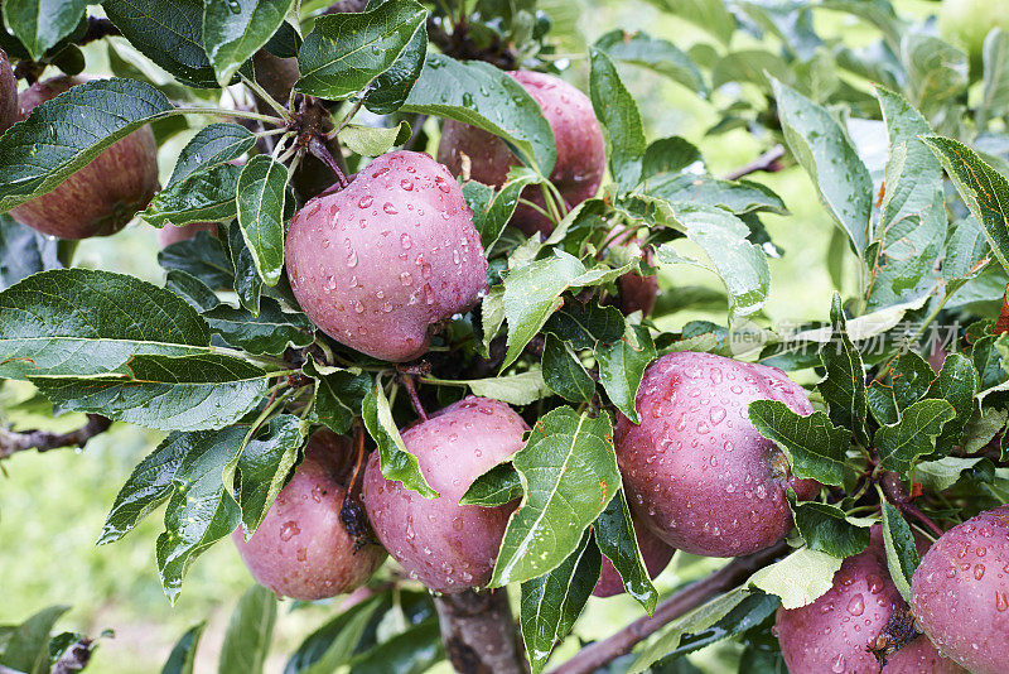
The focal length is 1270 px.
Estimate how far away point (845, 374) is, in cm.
48.2
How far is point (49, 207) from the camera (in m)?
0.53
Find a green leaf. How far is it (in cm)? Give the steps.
Position in the image: (165, 391)
Edges: (42, 391), (266, 386)
Size in pixels = sqrt((266 - 42)^2 + (391 - 386)^2) = 224 px
Physical size ≈ 8.2 cm
Distance = focal length * physical size / size in pixels = 1270 * 8.2 / 224 = 46.5 cm
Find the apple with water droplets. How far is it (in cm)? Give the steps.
Position in the image: (386, 258)
Edges: (328, 333), (452, 177)
Size in pixels = sqrt((452 - 328)^2 + (333 - 177)^2) = 199 px
Physical size ≈ 7.3 cm
Distance = focal length * physical size / size in pixels = 1270 * 7.3 / 199 = 46.6 cm
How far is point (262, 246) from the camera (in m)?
0.44
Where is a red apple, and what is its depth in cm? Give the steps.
Position in the image: (566, 136)
Edges: (439, 160), (603, 140)
Size in pixels = sqrt((603 - 439)^2 + (160 - 140)^2) = 165 px
Physical size ≈ 7.5 cm
Distance = focal length * physical size / size in pixels = 1270 * 7.5 / 165 = 57.7 cm
